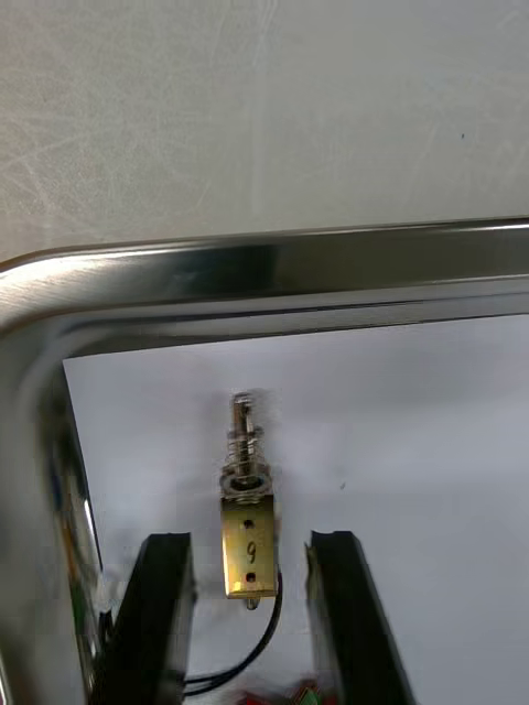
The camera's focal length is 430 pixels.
Q: How far does the camera sit from point (x=259, y=207)?
[1] 7.6cm
[2] 22.0cm
[3] 15.4cm
[4] 10.8cm
A: [4]
Q: How far does the camera sit from point (x=410, y=392)?
[1] 11.9cm
[2] 23.8cm
[3] 47.4cm
[4] 94.5cm
A: [1]
Q: How far does the camera sit from point (x=19, y=136)?
[1] 5.8cm
[2] 10.1cm
[3] 3.4cm
A: [2]
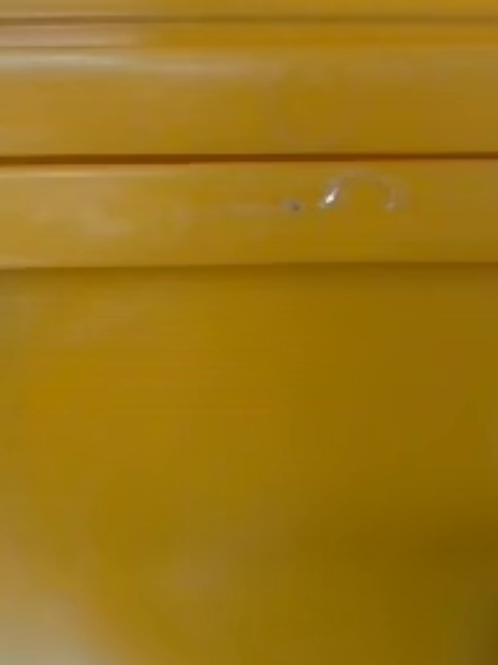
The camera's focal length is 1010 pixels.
Q: How far does the camera sit from point (x=350, y=163)?
[1] 7.2cm
[2] 14.7cm
[3] 30.0cm
[4] 3.5cm
A: [2]
Q: How far does the camera sit from point (x=119, y=124)?
[1] 39.5cm
[2] 14.5cm
[3] 8.7cm
[4] 23.9cm
A: [2]
Q: How far does the camera sit from point (x=476, y=409)?
[1] 22.8cm
[2] 103.7cm
[3] 48.6cm
A: [1]
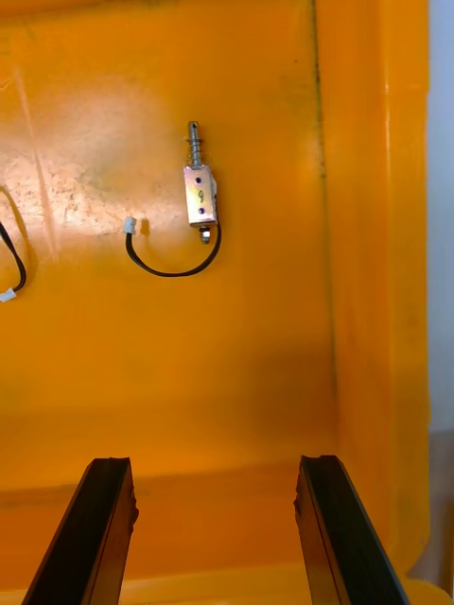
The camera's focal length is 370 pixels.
Q: How far does the camera sit from point (x=98, y=145)?
[1] 4.8cm
[2] 19.6cm
[3] 12.3cm
[4] 7.7cm
A: [2]
Q: How far does the camera sit from point (x=198, y=218)?
[1] 5.9cm
[2] 18.8cm
[3] 33.6cm
[4] 10.5cm
A: [2]
Q: How far does the camera sit from point (x=297, y=460)?
[1] 23.5cm
[2] 33.4cm
A: [1]
